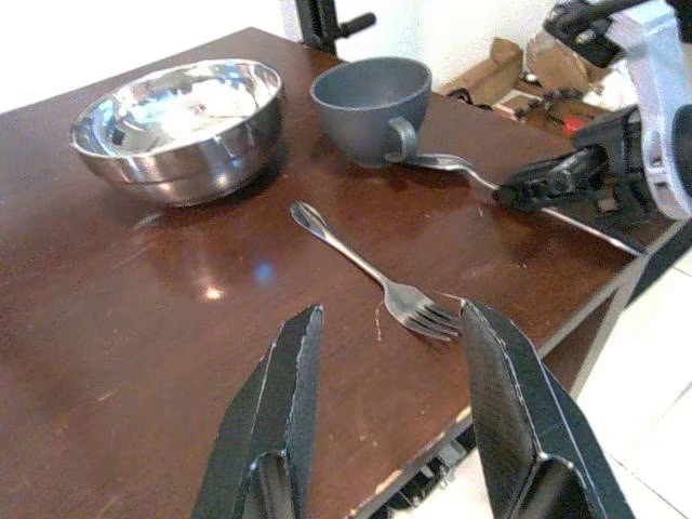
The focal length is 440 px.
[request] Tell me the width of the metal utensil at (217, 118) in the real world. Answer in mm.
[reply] 158
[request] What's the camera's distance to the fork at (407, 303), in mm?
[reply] 276
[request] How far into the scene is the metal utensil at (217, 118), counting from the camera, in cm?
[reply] 42.2
